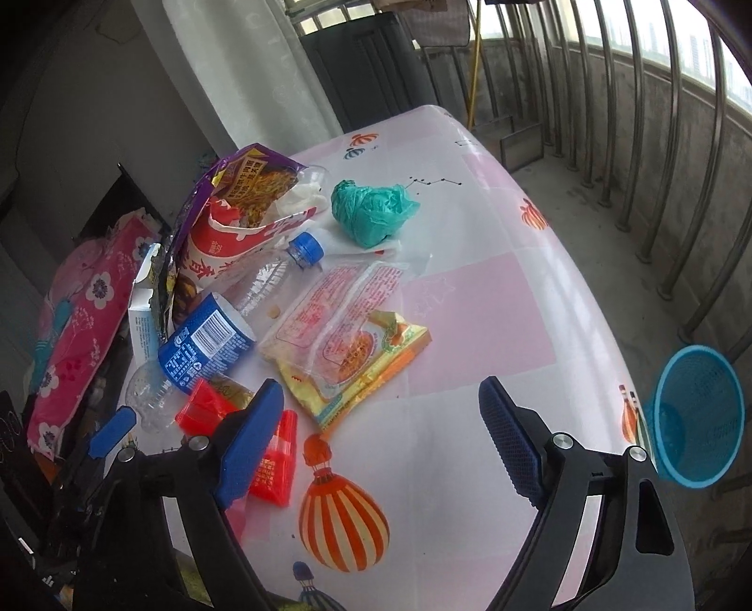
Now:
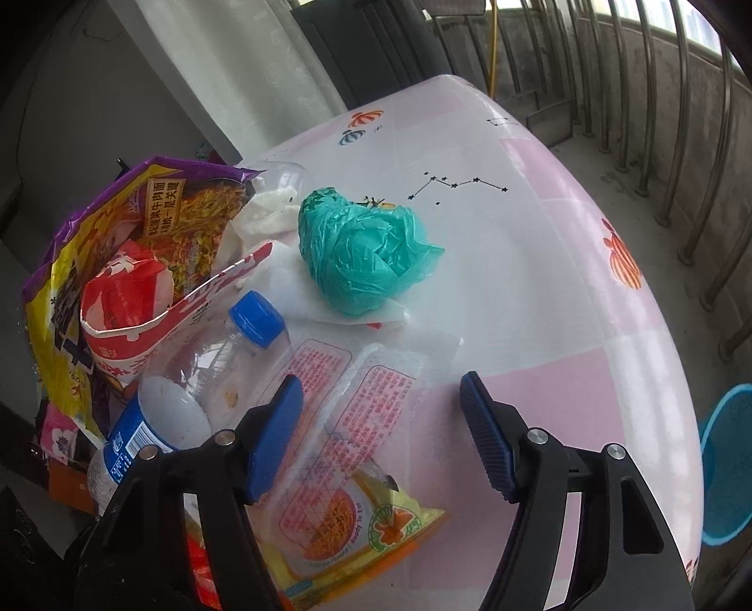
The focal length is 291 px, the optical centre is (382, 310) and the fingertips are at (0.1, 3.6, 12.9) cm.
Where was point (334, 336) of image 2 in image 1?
[353, 261]
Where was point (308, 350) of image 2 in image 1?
[339, 267]
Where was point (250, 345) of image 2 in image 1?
[304, 261]
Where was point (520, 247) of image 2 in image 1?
[466, 213]
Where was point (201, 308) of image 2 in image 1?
[273, 237]
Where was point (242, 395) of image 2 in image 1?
[283, 308]
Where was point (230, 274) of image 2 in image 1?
[290, 222]
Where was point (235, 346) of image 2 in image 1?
[292, 263]
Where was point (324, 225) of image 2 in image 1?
[354, 195]
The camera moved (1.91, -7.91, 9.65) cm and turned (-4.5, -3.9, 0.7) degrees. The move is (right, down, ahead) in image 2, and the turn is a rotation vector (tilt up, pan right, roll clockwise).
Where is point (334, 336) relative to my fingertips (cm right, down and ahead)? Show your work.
Match in image 1: (353, 261)
Lens distortion: small
With the camera's turn undone = (353, 261) rotated by (4.5, 3.9, -0.7) degrees = (372, 238)
Parallax in y = 238 - 336 = -98 px
Pixels from centre = 238 - 310 = -72 px
Depth = (focal length * move down - pixels from centre * move ahead) / parallax = (291 * (-7.91) - (-72) * 9.65) / (-98) = (-2301.81 - (-694.8)) / (-98) = -1607.01 / (-98) = 16.4 cm
Right of the camera = (x - centre x) * depth / focal length = (334 - 382) * 16.4 / 291 = -2.7 cm
Down from the camera = (y - centre y) * depth / focal length = (336 - 310) * 16.4 / 291 = 1.5 cm
From the fingertips = (right, down, depth) - fingertips = (-2.7, 1.5, 16.4) - (0.1, 3.6, 12.9) = (-2.8, -2.1, 3.5) cm
Between the fingers? no
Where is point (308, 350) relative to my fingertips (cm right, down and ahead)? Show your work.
Match in image 1: (339, 267)
Lens distortion: small
With the camera's turn undone = (339, 267) rotated by (4.5, 3.9, -0.7) degrees = (358, 244)
Parallax in y = 244 - 350 = -106 px
Pixels from centre = 244 - 310 = -66 px
Depth = (focal length * move down - pixels from centre * move ahead) / parallax = (291 * (-7.91) - (-66) * 9.65) / (-106) = (-2301.81 - (-636.9)) / (-106) = -1664.91 / (-106) = 15.7 cm
Right of the camera = (x - centre x) * depth / focal length = (308 - 382) * 15.7 / 291 = -4.0 cm
Down from the camera = (y - centre y) * depth / focal length = (350 - 310) * 15.7 / 291 = 2.2 cm
From the fingertips = (right, down, depth) - fingertips = (-4.0, 2.2, 15.7) - (0.1, 3.6, 12.9) = (-4.1, -1.4, 2.8) cm
Between the fingers? no
